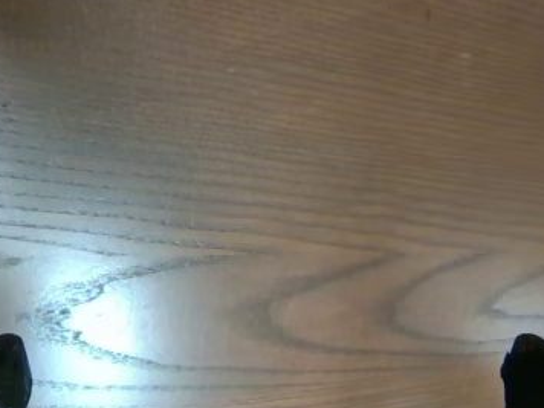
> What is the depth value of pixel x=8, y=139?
about 20.8 cm
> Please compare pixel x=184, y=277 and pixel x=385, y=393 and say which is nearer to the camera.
pixel x=184, y=277
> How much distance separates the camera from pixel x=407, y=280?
about 33.9 cm
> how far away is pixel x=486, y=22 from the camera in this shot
about 28.9 cm
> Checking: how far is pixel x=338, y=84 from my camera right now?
about 26.4 cm
